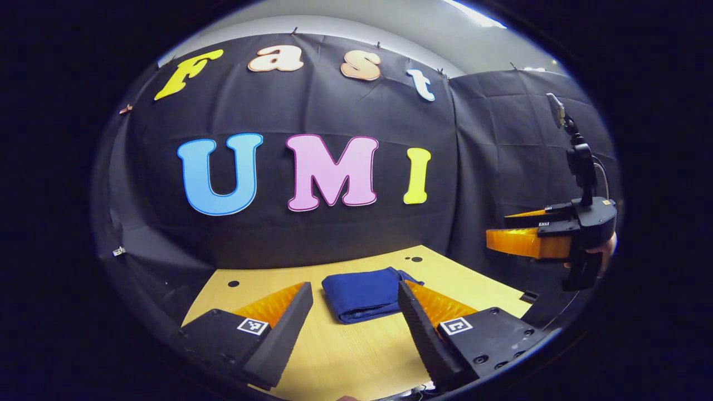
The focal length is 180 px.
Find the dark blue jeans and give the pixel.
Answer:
(361, 293)

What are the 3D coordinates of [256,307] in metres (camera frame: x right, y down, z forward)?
(-0.061, 0.073, 0.079)

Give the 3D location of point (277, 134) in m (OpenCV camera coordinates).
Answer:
(-0.211, -0.210, 0.411)

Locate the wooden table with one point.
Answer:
(345, 356)

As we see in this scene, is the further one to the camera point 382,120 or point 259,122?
point 382,120

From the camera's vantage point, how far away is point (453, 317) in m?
0.067

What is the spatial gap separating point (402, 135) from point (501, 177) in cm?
43.5

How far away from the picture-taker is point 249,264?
0.473 meters

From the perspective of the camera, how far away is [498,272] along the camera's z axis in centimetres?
56.4

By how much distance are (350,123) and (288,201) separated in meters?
0.318

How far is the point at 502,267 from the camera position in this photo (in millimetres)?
552

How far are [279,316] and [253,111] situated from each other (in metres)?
0.521

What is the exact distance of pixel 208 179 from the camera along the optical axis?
35.1cm

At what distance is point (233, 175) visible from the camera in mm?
385

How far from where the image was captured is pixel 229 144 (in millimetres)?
359

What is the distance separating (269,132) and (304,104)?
13.7 cm

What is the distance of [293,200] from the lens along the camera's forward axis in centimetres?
47.0

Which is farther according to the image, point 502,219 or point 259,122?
point 502,219
